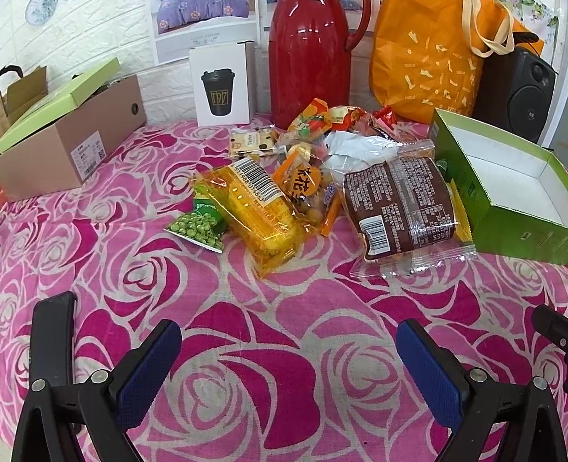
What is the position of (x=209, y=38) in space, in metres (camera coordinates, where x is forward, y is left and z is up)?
(0.379, 0.143, 0.369)

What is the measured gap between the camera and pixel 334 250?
22.5 centimetres

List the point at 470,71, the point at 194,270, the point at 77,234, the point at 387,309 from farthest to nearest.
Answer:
the point at 470,71 → the point at 77,234 → the point at 194,270 → the point at 387,309

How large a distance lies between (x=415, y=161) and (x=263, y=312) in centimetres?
17.5

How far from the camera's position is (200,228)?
0.219 meters

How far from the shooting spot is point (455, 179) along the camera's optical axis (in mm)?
248

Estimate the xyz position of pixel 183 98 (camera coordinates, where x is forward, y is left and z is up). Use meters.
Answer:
(0.472, 0.214, 0.285)

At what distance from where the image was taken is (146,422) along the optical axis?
12.5 centimetres

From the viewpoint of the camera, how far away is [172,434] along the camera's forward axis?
12.2 centimetres

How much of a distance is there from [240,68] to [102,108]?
252 millimetres

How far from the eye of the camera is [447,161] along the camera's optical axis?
0.879 ft

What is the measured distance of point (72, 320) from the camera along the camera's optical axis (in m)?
0.175

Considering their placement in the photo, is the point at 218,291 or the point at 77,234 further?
the point at 77,234

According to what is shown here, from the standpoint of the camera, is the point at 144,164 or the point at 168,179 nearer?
the point at 168,179

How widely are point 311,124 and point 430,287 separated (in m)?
0.230

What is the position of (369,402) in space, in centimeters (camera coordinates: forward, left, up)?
(13.5, -5.6, -11.1)

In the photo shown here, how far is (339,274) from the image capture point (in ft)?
0.682

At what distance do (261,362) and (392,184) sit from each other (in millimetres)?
168

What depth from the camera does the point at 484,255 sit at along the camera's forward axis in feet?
0.719

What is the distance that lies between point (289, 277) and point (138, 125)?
496 millimetres

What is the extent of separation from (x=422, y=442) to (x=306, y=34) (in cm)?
46.7

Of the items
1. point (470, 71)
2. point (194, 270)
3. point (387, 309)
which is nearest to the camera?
point (387, 309)

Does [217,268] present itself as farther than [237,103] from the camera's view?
No
